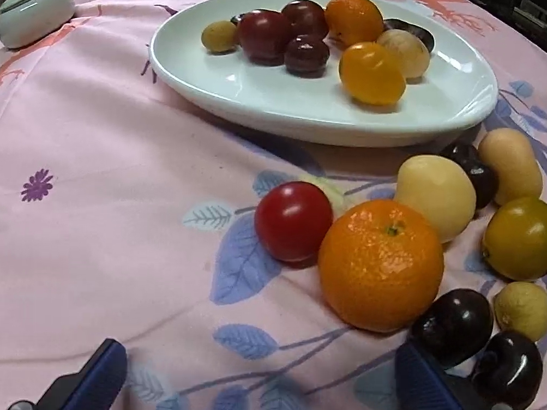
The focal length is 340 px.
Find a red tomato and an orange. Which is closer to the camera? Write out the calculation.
Red tomato: pixel (295, 215), depth ≈ 12.3 cm
Orange: pixel (380, 257), depth ≈ 9.9 cm
Depths: 9.9 < 12.3
Answer: orange
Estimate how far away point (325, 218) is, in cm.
12.5
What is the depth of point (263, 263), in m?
0.137
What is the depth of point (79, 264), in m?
0.141
